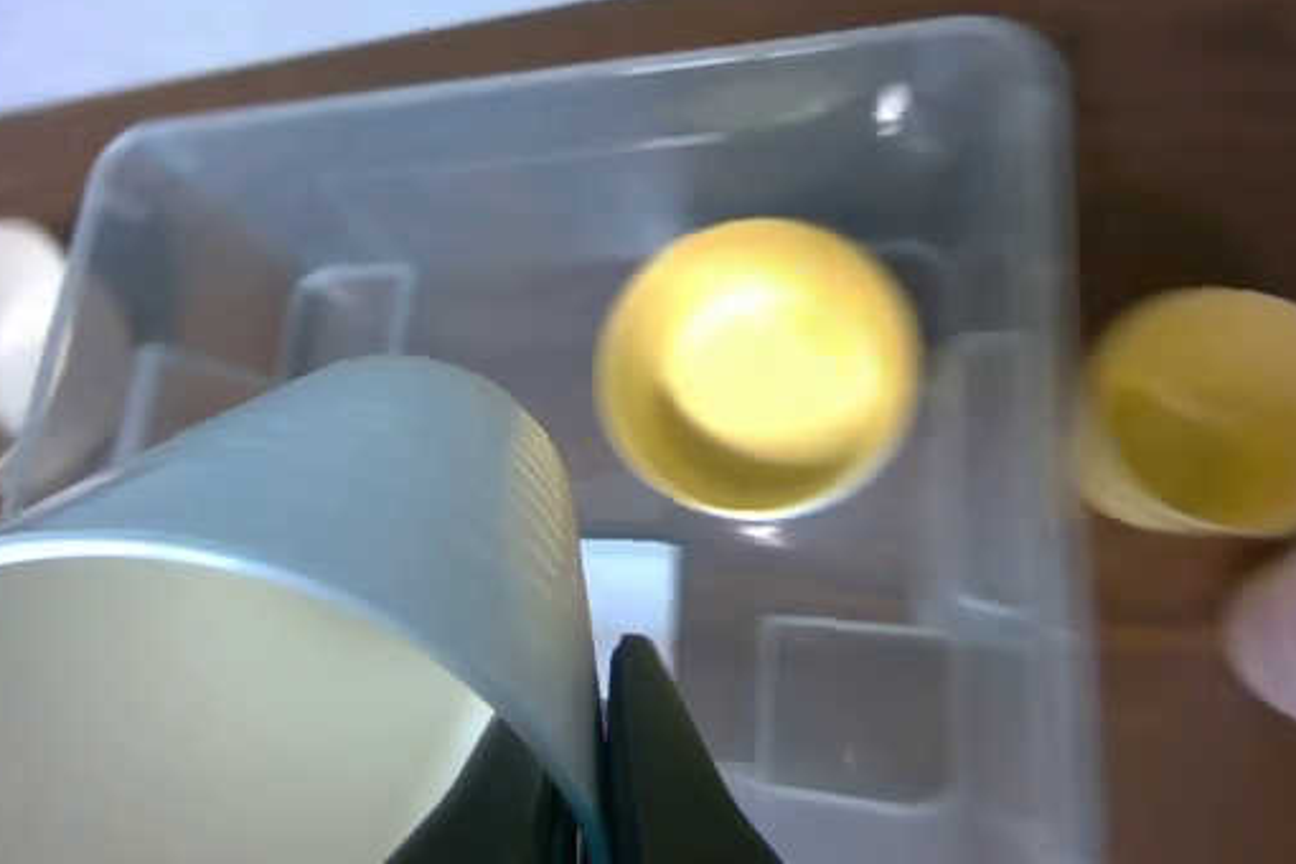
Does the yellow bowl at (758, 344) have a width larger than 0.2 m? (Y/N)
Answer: N.
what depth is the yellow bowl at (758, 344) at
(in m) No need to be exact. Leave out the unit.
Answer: 0.33
